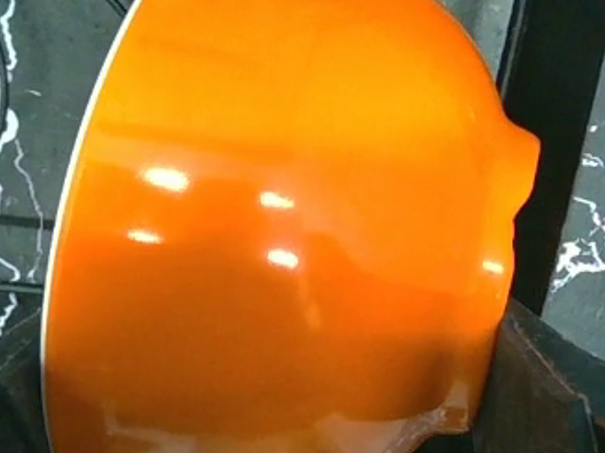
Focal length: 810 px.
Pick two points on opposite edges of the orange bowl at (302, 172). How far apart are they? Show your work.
Physical size ≈ 6.3 cm
Edge pixels: (65, 184), (507, 284)
Size in pixels = sqrt((507 - 65)^2 + (284 - 184)^2) = 453 px
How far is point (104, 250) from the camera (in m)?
0.097
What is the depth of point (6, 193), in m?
0.222
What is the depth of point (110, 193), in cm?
9.7
